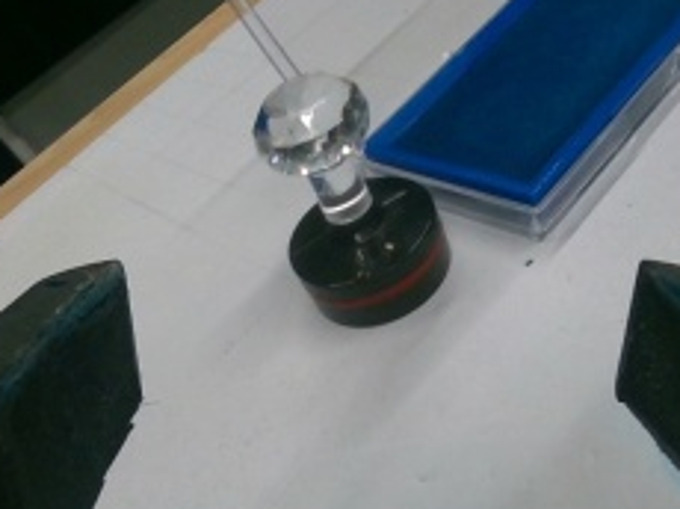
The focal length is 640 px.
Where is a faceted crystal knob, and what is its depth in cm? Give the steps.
Location: (311, 113)
Opposite edges: (262, 151), (359, 148)
Span in the image = sqrt((359 - 262)^2 + (151 - 148)^2) = 97 px
Real span: about 2.8 cm
Distance from the camera = focal length * real span / span in the image = 640 * 2.8 / 97 = 18.5 cm
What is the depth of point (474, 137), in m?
0.238
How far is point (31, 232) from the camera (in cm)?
36.1
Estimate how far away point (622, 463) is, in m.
0.159
